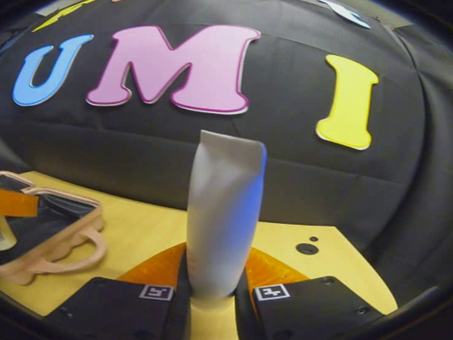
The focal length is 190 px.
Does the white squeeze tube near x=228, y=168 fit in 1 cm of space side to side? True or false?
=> False
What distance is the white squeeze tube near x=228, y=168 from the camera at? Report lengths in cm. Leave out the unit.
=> 6.8
